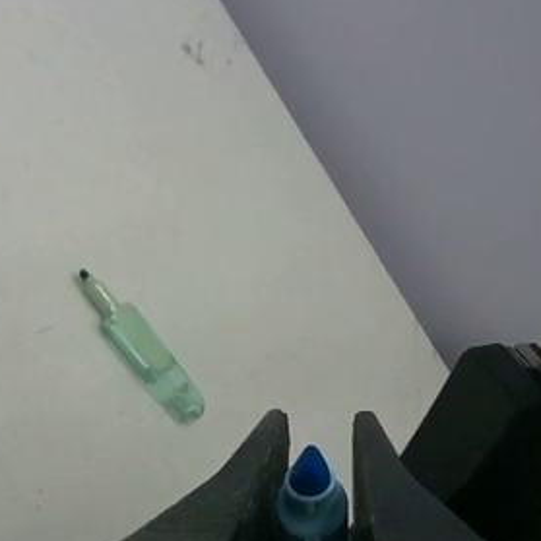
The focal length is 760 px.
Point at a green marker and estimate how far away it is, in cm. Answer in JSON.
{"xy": [125, 328], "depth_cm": 45.8}
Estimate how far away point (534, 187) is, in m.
0.728
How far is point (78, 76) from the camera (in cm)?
53.6
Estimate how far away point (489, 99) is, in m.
0.717
